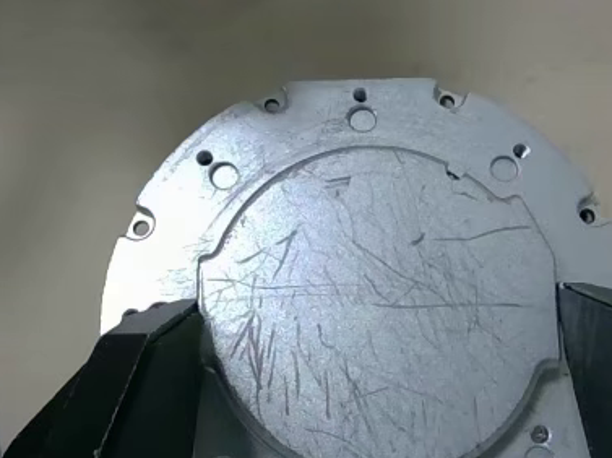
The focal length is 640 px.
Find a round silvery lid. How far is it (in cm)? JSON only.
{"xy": [374, 236], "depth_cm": 10.2}
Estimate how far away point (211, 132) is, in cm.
11.3
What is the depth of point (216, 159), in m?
0.111
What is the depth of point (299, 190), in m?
0.105
